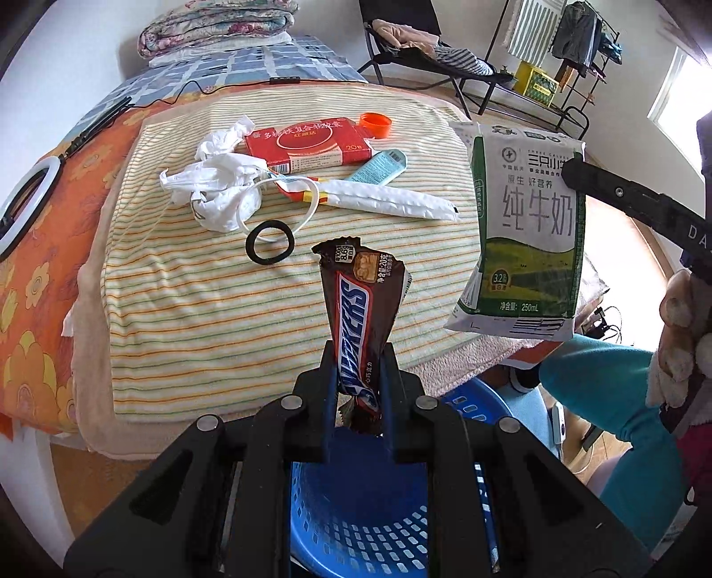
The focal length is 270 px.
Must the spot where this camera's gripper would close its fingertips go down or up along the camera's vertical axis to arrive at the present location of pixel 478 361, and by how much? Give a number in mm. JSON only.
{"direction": "down", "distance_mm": 33}

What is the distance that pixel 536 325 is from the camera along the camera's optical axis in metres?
0.117

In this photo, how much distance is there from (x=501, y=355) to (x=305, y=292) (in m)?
0.173

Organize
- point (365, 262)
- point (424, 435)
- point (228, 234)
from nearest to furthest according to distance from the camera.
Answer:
point (424, 435) → point (365, 262) → point (228, 234)

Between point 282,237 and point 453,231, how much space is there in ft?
0.557

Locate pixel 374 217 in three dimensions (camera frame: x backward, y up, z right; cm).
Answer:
(-25.8, 6.0, 1.7)

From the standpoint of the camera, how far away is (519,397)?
48.5 cm

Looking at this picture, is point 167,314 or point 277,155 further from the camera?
point 277,155

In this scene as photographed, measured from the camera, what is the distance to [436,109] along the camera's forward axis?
461 millimetres

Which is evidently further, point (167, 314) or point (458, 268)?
point (458, 268)

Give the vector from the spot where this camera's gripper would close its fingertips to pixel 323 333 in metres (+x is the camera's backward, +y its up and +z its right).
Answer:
(-0.062, -0.003, -0.024)

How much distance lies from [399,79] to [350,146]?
180.1 centimetres

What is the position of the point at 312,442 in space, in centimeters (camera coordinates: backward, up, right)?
(-6.4, -4.4, -1.2)

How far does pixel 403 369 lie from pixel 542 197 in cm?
14.3

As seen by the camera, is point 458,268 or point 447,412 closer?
point 447,412

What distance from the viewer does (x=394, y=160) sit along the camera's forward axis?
30.4 cm

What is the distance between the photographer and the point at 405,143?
346 mm

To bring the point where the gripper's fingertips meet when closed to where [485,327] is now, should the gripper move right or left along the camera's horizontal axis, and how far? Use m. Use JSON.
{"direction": "right", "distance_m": 0.068}

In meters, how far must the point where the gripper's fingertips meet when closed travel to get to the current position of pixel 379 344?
0.028

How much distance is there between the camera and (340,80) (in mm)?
523

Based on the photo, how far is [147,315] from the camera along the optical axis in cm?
16.7

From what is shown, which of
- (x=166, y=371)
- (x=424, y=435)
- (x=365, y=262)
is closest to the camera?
(x=424, y=435)

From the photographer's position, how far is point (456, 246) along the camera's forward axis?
0.854 feet

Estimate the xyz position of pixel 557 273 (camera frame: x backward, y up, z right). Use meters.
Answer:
(-0.121, 0.004, 0.109)

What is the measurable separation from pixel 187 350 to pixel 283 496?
16.0 cm

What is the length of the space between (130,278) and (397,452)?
238 mm

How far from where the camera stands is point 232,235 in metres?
0.220
